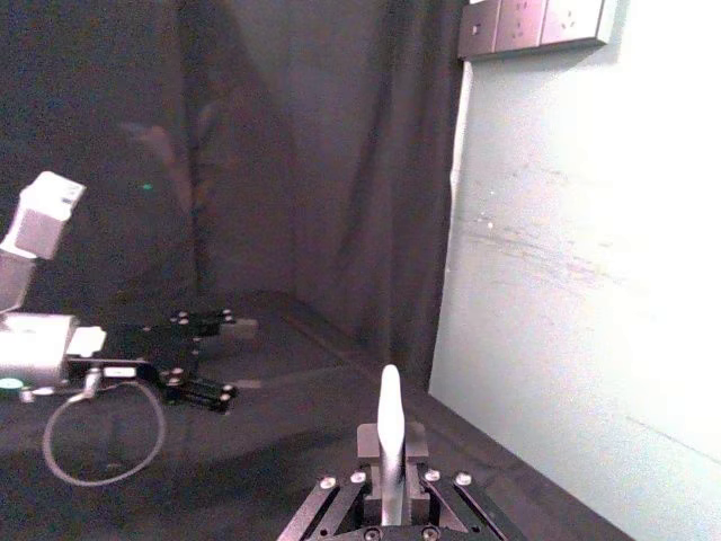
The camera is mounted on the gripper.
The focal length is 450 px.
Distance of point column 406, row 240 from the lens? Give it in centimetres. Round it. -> roughly 92cm
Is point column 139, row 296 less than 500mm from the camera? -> no
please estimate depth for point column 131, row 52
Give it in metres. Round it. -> roughly 0.68m
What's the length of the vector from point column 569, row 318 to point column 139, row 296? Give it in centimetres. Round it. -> roughly 75cm
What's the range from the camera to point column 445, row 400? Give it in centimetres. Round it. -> roughly 98cm
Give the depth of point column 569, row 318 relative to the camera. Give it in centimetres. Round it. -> roughly 73cm
